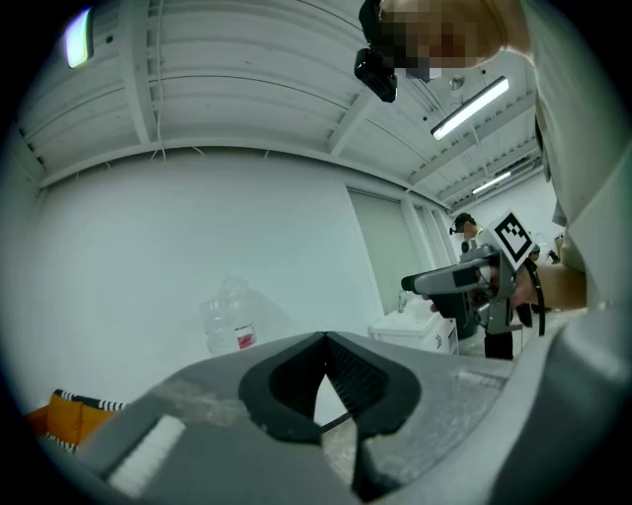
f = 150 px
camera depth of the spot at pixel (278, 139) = 1.25 m
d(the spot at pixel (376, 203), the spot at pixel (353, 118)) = 1.31 m
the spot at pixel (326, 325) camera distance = 1.15 m
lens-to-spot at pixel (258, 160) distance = 1.35 m
